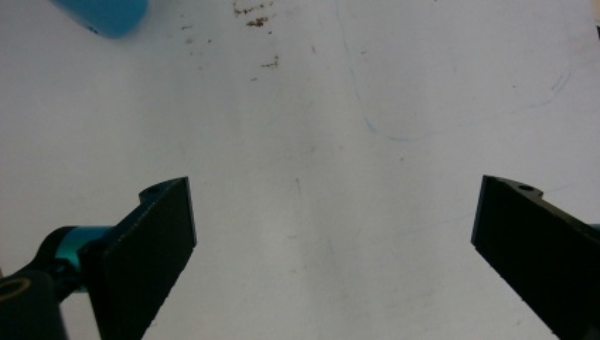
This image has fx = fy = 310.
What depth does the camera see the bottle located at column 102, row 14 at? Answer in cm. 17.8cm
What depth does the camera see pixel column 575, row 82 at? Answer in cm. 24.9cm
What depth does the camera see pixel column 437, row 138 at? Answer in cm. 24.5cm
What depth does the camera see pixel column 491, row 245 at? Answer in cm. 9.2cm
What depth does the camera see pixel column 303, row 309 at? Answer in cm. 24.3cm
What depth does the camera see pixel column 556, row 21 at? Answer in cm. 24.7cm
